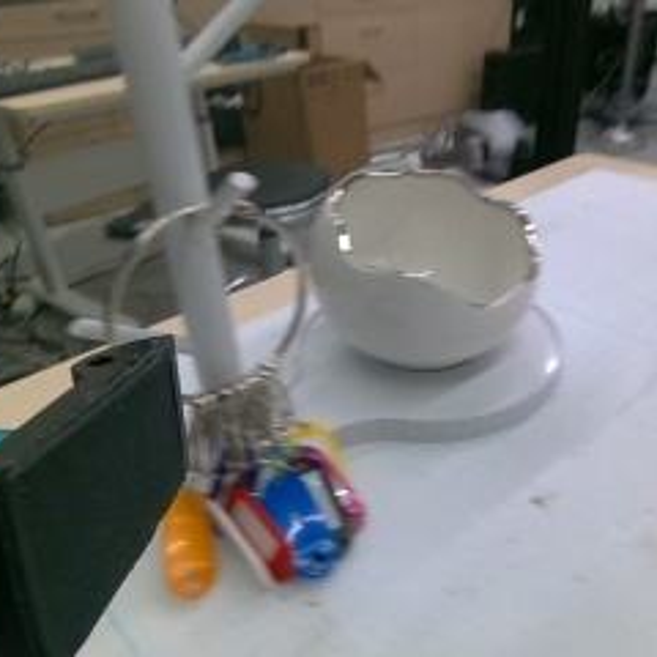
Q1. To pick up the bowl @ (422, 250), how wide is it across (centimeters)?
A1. Around 13.1 cm

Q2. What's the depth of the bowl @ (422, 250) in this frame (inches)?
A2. Around 15.7 in

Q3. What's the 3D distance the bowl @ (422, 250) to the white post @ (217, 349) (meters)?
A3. Around 0.179 m

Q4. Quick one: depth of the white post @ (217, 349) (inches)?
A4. Around 10.1 in

